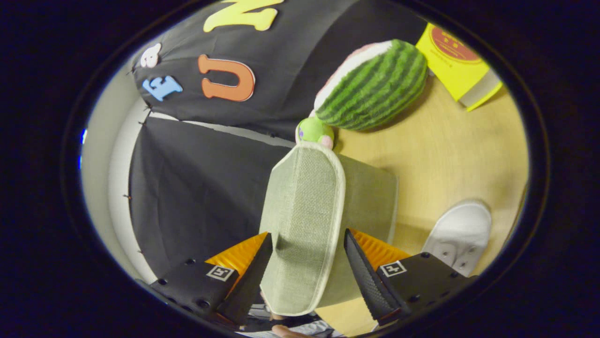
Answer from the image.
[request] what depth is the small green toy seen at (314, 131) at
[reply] Maybe 39.9 cm.
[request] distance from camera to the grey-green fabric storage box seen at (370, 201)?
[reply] Estimated at 16.4 cm.
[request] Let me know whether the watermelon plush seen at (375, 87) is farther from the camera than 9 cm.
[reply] Yes
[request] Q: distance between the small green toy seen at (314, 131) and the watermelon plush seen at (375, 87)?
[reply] I'd say 24.4 cm.
